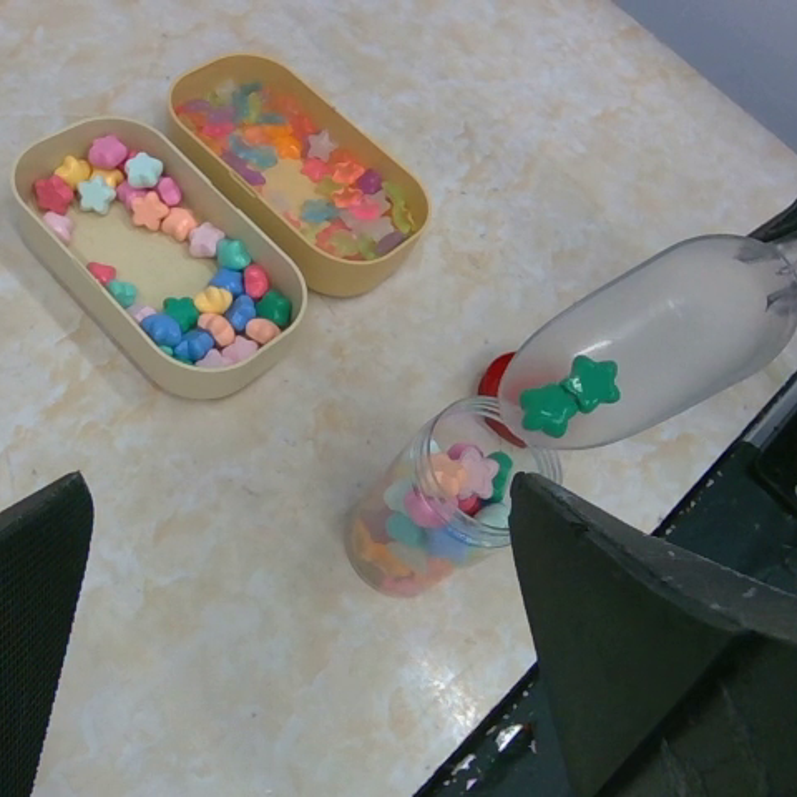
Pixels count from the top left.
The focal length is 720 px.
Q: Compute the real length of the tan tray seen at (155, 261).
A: 0.196 m
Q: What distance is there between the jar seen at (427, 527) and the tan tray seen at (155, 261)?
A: 0.243 m
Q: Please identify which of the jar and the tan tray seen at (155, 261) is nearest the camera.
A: the jar
